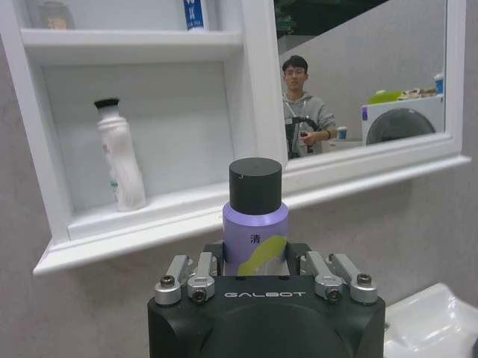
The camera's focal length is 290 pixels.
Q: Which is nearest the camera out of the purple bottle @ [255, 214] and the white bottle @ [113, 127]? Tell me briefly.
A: The purple bottle, it seems.
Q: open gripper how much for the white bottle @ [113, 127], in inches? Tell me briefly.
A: About 1.4 in across.
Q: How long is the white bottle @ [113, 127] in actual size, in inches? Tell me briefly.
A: Maybe 5.7 in.
